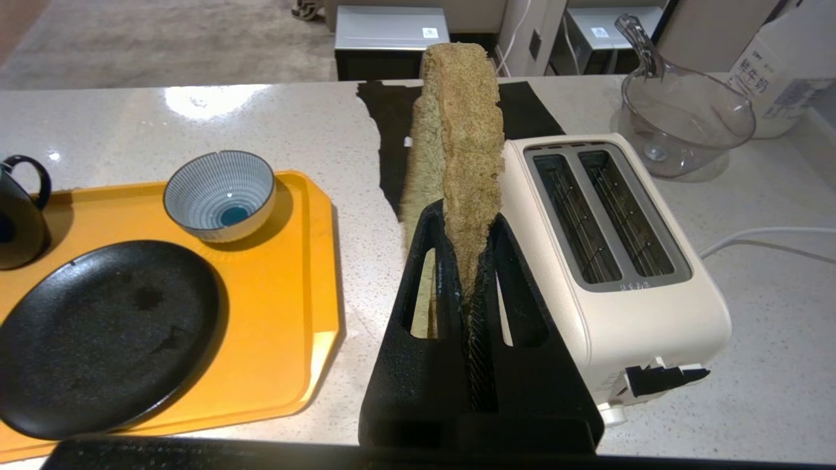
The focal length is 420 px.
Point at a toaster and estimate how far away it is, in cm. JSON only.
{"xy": [628, 289], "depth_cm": 29.6}
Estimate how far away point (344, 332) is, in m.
0.443
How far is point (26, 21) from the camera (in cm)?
221.3
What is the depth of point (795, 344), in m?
0.460
